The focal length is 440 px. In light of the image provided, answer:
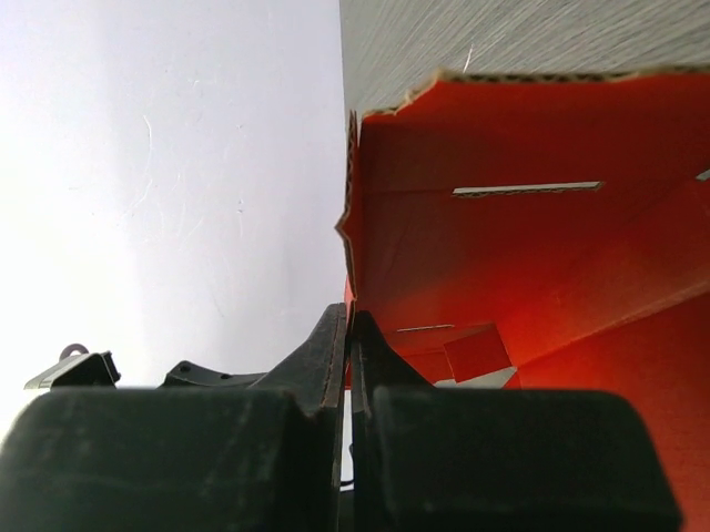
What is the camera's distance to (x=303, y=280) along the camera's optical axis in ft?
2.399

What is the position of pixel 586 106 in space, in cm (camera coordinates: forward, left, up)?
(6.8, -3.6, 2.5)

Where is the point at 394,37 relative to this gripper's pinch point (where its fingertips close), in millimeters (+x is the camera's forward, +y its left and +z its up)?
(205, -34, 206)

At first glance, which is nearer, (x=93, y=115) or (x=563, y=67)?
(x=563, y=67)

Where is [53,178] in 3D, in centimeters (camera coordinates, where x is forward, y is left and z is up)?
(64.7, 45.6, 13.0)

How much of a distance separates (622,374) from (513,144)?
9.1 cm

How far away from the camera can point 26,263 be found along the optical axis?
65.9cm

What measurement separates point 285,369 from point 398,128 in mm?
53

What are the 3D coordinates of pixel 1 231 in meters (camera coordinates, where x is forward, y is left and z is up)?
(0.647, 0.534, 0.052)

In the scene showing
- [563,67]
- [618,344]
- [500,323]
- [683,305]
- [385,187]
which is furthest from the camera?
[500,323]

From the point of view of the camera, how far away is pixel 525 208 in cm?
9.9

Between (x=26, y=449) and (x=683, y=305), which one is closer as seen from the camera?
(x=26, y=449)

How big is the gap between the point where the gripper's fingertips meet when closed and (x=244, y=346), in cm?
62.7

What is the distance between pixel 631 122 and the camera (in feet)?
0.239

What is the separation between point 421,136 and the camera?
74 millimetres

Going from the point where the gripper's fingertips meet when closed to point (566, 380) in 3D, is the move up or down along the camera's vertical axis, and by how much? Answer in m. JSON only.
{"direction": "down", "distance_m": 0.024}

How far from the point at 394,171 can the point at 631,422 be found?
0.059m

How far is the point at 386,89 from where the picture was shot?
390mm

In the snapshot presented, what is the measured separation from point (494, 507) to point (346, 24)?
62.0 cm

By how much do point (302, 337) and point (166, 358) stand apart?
0.741 feet

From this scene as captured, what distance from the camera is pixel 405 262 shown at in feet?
0.399

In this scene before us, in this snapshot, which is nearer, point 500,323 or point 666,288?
point 666,288

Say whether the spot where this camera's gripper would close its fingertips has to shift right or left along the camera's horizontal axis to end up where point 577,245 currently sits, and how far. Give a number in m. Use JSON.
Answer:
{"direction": "right", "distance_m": 0.064}

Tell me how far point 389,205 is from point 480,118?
3.0 cm

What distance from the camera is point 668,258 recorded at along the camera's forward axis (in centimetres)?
10.7

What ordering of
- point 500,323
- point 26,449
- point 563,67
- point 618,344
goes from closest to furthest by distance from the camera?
point 26,449, point 618,344, point 563,67, point 500,323

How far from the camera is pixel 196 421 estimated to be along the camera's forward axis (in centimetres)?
3.3
